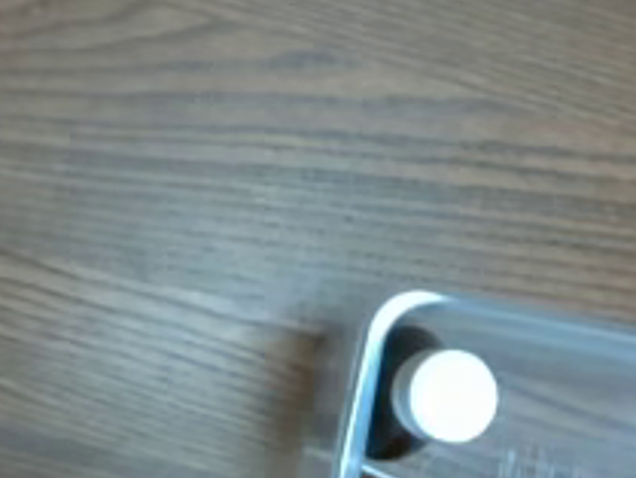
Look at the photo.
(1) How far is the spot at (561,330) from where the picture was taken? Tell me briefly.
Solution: Roughly 18.3 inches from the viewpoint.
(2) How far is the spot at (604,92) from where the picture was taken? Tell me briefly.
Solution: Roughly 19.1 inches from the viewpoint.
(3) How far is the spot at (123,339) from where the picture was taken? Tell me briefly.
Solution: Roughly 16.1 inches from the viewpoint.
